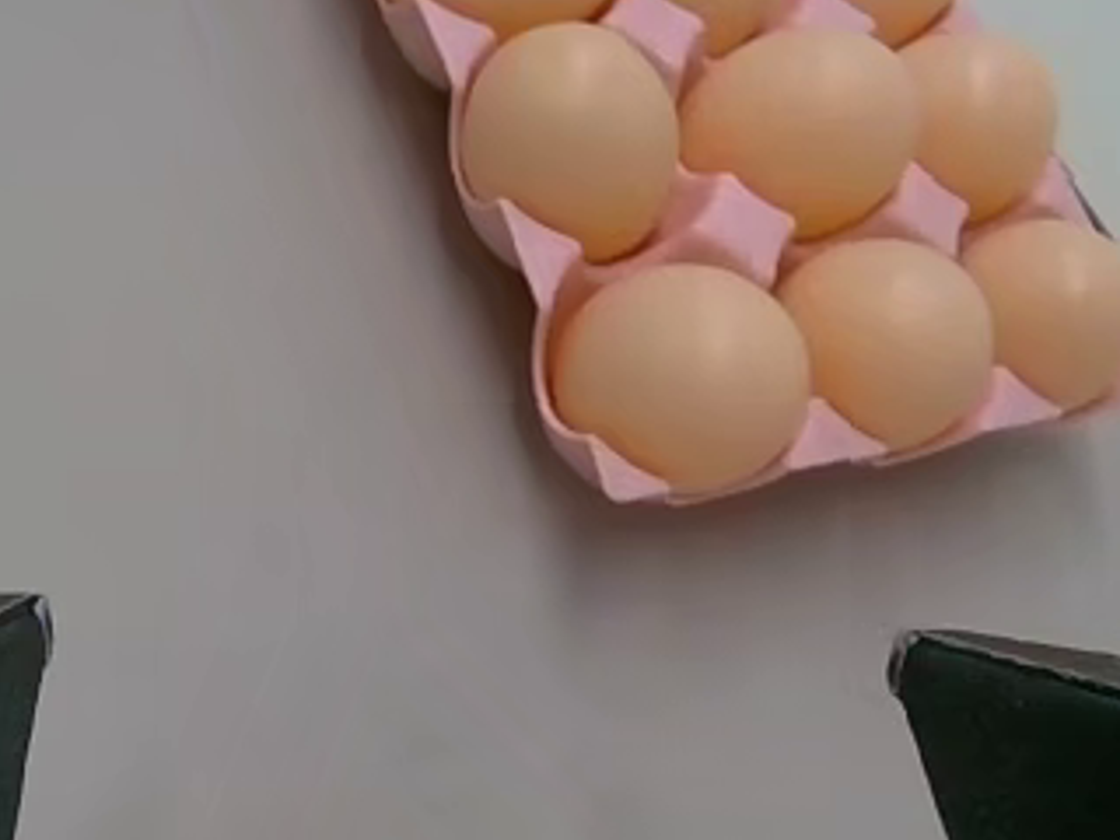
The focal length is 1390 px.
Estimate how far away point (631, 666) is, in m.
0.23
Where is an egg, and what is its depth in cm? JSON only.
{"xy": [897, 323], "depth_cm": 24.0}
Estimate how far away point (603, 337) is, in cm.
23.1
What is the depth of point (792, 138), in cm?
25.4
